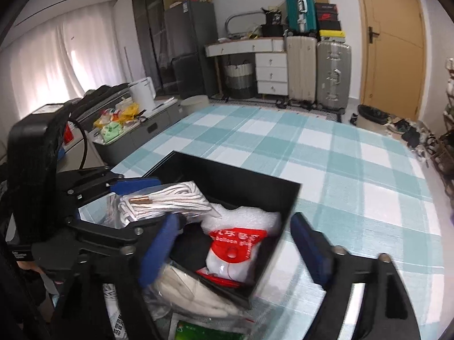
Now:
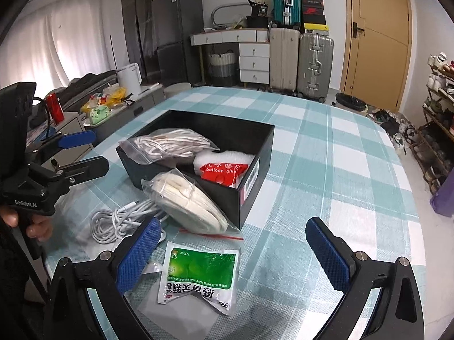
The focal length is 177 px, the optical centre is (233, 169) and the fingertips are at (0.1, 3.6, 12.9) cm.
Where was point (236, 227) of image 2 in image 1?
[247, 310]
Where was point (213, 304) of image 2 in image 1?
out of view
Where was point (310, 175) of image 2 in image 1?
[339, 231]
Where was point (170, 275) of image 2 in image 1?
out of view
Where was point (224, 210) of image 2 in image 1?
[232, 301]
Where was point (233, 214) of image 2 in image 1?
[243, 304]
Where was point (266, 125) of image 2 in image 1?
[291, 183]
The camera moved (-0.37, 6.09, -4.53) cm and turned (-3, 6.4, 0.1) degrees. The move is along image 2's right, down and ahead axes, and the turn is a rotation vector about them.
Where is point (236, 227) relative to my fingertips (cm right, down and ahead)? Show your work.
Match in image 1: (247, 310)
Lens distortion: too large to triangulate
Depth ≈ 17.6 cm
Right of the camera ≈ 0.2 cm
Down from the camera ≈ 6.0 cm
From the fingertips = (right, down, depth) - fingertips = (0.2, 6.0, 17.6) - (0.1, 3.6, 12.9) = (0.1, 2.4, 4.7) cm
Between the fingers? no
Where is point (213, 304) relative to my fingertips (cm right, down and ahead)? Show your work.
Match in image 1: out of view, so can't triangulate
Depth ≈ 12.1 cm
Right of the camera ≈ -1.8 cm
Down from the camera ≈ 11.8 cm
From the fingertips = (right, down, depth) - fingertips = (-1.8, 11.8, 12.1) - (0.1, 3.6, 12.9) = (-1.9, 8.2, -0.8) cm
Between the fingers? no
